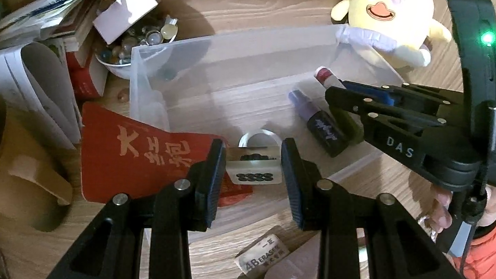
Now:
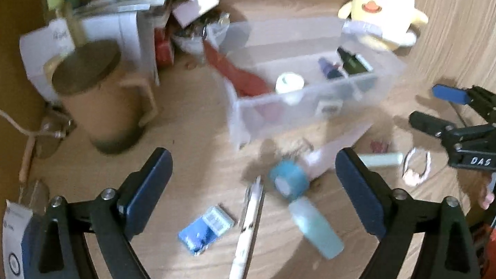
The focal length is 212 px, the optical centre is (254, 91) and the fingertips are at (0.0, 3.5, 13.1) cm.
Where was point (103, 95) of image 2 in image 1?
out of view
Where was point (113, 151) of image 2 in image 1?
[44, 229]
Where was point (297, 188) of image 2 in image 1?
out of view
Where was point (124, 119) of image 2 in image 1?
[36, 207]
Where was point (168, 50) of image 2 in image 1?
[90, 80]
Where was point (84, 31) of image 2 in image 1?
out of view
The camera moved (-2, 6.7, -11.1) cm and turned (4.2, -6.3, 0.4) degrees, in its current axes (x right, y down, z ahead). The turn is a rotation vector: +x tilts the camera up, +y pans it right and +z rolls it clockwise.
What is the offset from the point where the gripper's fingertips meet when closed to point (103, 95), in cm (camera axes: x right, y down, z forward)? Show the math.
Match in image 1: out of view, so can't triangulate
Depth ~ 16.4 cm
Right of the camera ~ -14.4 cm
Down from the camera ~ 0.3 cm
From the fingertips = (right, down, depth) - fingertips = (-14.4, 0.3, 16.4) - (0.0, 3.5, 13.1) = (-14.4, -3.2, 3.3) cm
Would the fingertips close on that exact spot? no
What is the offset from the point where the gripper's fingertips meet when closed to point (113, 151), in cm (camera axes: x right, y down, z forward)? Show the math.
Match in image 1: (44, 229)
Lens distortion: too large to triangulate
Depth ~ 20.8 cm
Right of the camera ~ -17.1 cm
Down from the camera ~ 7.2 cm
From the fingertips = (right, down, depth) - fingertips = (-17.1, 7.2, 20.8) - (0.0, 3.5, 13.1) = (-17.1, 3.7, 7.7) cm
Would the fingertips close on that exact spot? no
